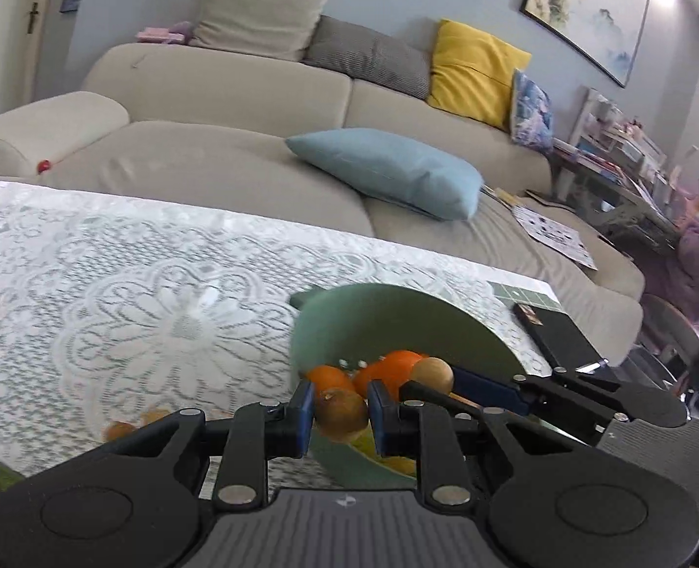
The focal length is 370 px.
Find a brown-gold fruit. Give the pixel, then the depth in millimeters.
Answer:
(340,408), 137 millimeters

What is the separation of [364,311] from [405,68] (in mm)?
1230

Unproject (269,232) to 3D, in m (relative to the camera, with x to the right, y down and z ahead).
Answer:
(-0.117, -0.076, 0.526)

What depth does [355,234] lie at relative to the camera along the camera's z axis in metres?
0.61

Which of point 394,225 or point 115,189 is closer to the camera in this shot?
point 115,189

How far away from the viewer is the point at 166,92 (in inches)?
39.57

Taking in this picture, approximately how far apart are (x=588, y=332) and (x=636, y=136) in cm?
139.1

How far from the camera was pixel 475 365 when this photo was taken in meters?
0.31

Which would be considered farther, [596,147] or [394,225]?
[596,147]

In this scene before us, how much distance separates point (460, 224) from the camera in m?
0.81

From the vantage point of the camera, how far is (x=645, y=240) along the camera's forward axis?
123.4 centimetres

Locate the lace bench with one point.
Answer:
[98,279]

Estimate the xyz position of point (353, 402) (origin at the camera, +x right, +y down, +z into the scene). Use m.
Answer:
(0.002, 0.047, 0.140)

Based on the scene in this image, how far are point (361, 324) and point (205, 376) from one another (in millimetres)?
142

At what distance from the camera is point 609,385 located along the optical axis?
6.03 inches

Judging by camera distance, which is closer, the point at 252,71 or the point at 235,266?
the point at 235,266

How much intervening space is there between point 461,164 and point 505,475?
92.4cm

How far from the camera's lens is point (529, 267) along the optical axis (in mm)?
797

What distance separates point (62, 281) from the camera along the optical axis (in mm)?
304
